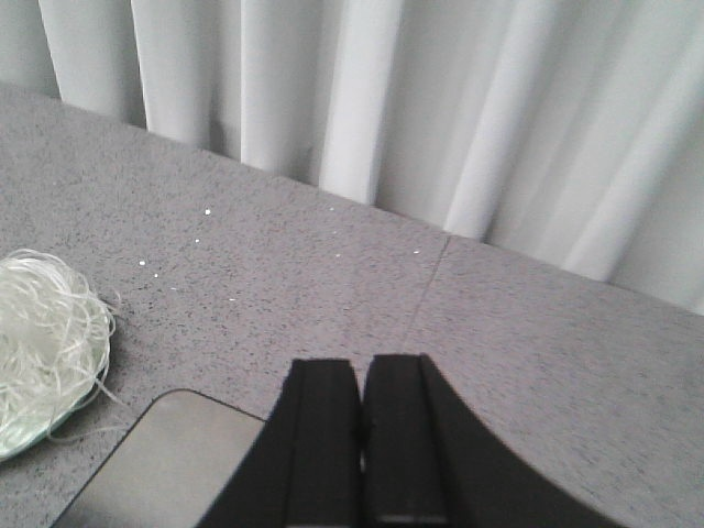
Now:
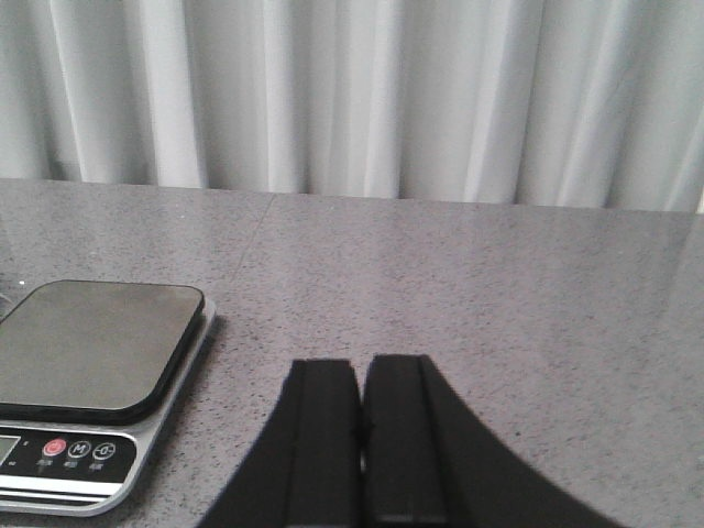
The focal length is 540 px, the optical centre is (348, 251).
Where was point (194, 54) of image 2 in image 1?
[399, 50]
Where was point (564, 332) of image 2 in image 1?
out of view
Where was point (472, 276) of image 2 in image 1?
[701, 492]
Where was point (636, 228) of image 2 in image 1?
out of view
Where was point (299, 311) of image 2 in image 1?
hidden
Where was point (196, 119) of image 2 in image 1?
[380, 131]
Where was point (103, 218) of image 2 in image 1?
[252, 236]
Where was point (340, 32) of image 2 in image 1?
[607, 59]
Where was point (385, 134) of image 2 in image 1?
[623, 209]
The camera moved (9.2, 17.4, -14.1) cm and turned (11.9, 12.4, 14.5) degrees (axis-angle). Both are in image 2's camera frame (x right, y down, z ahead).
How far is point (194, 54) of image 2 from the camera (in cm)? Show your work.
Same point in image 1: (399, 50)
Lens distortion: small
Corrected for the turn = (399, 50) rotated by (-11.9, -12.4, -14.5) degrees = (247, 176)
Shift in y = 176 - 54 = 122 px
Pixels from centre = 176 - 251 = -75 px
Depth = (focal length · move down - pixels from centre · move ahead) / shift = (540 · 17.4 - (-75) · (-14.1)) / 122 = (9396 - 1057.5) / 122 = 8338.5 / 122 = 68.3 cm
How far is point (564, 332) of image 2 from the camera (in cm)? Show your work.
Same point in image 1: out of view, so can't triangulate
Depth ≈ 46.9 cm
